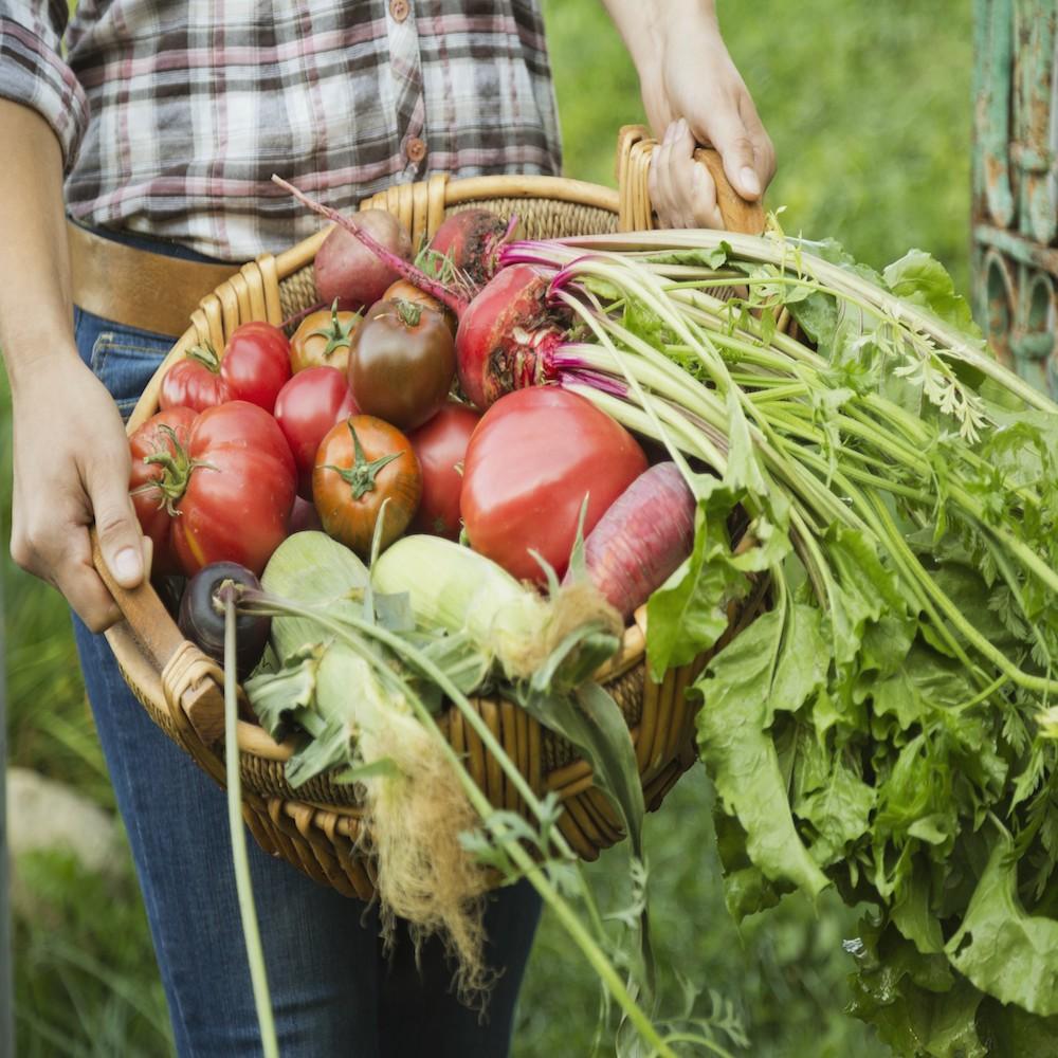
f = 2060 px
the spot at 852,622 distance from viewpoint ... 36.8 in.
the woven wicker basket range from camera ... 36.3 in.
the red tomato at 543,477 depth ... 39.5 in.
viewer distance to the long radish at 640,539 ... 38.4 in.
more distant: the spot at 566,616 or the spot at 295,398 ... The spot at 295,398.
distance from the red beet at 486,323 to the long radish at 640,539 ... 7.2 in.
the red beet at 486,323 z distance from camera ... 43.2 in.
